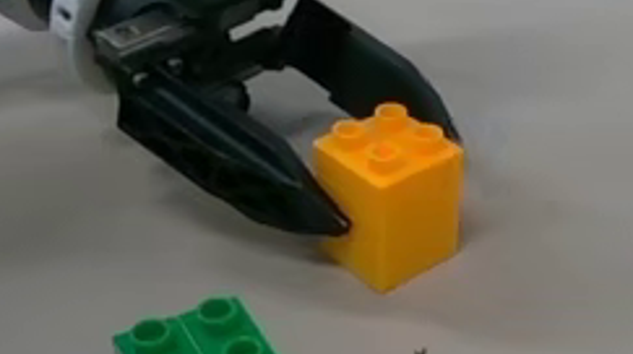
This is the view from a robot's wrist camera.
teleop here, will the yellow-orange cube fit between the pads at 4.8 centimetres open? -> Yep.
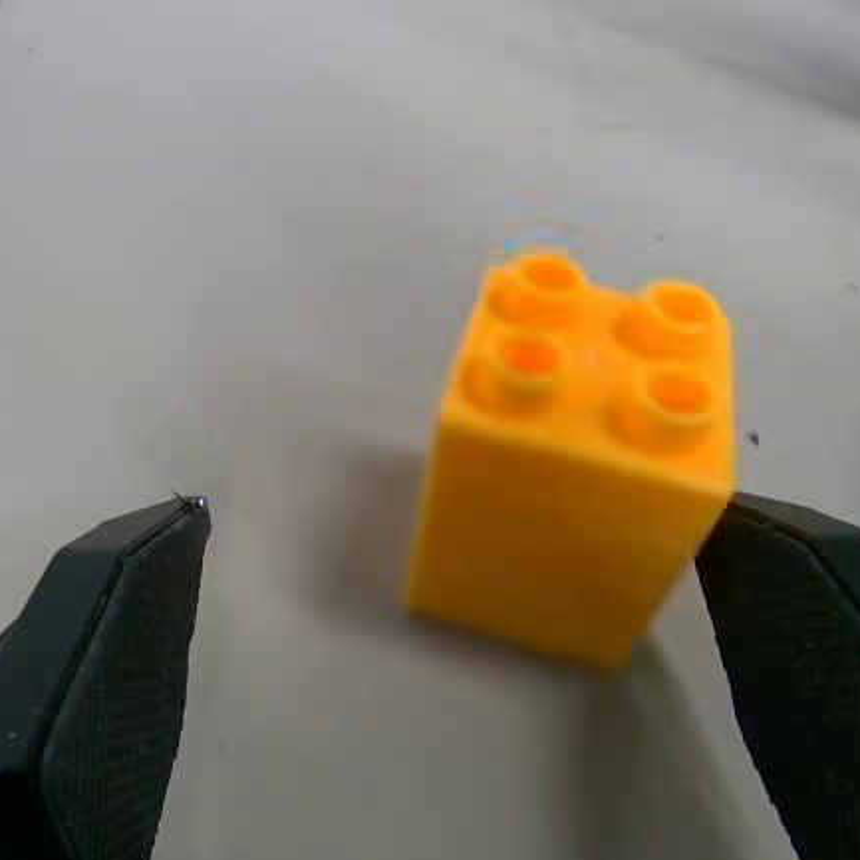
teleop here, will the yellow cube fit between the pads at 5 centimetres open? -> Yep.
